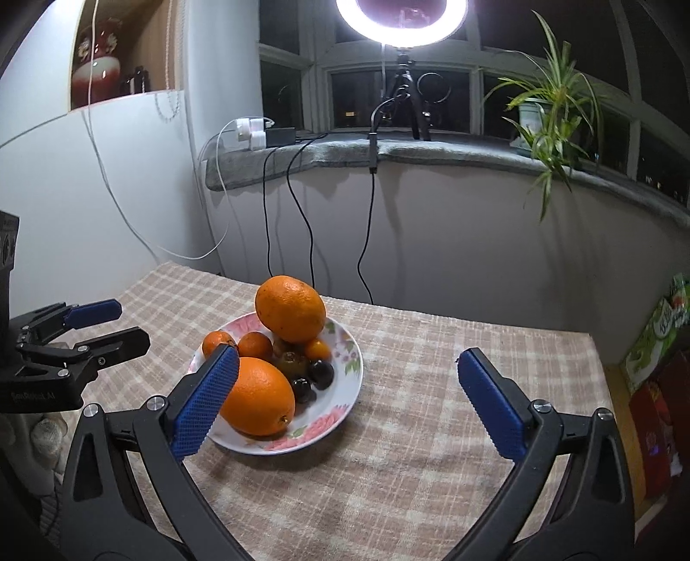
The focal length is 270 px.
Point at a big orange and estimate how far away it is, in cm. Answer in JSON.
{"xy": [291, 308], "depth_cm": 22.8}
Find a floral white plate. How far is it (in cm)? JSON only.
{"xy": [317, 421], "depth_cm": 18.9}
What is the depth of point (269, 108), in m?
0.894
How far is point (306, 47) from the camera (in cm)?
87.0
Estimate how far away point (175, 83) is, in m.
0.412
